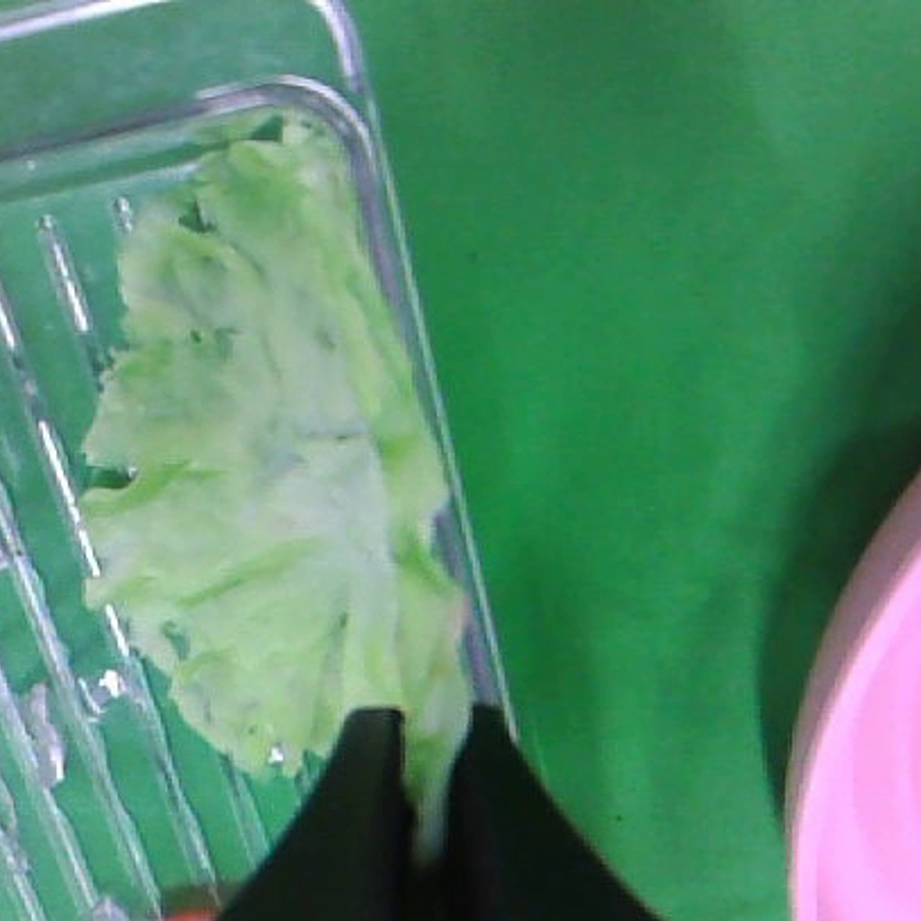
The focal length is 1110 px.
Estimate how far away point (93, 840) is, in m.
0.201
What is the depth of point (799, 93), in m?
0.155
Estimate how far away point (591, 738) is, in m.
0.193
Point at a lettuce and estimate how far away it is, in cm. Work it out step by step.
Location: (270, 496)
Edges: (205, 153), (301, 762)
Span in pixels = √((301 − 205)² + (762 − 153)²) = 617 px
Actual span ≈ 10.0 cm
Depth = focal length × actual span ÷ span in pixels = 1110 × 10.0 ÷ 617 = 18.0 cm
